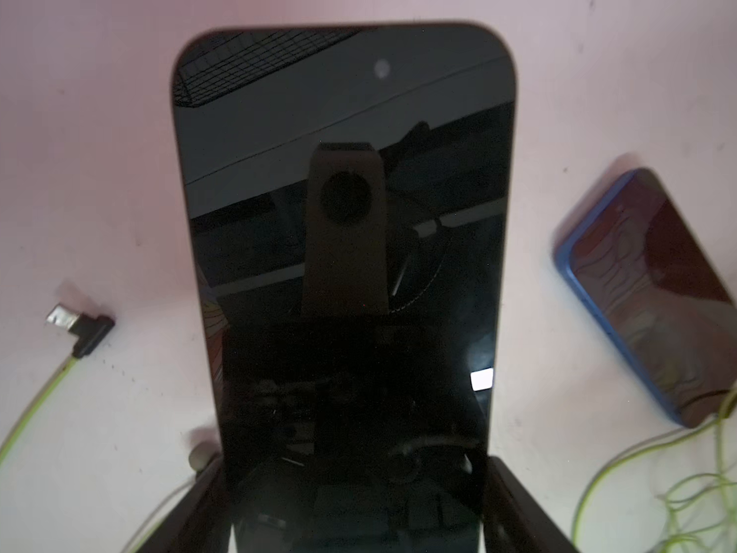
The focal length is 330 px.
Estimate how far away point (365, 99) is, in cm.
6.8
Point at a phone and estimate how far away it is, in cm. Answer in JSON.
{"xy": [637, 270], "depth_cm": 18.7}
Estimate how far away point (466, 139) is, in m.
0.071
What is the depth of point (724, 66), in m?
0.194
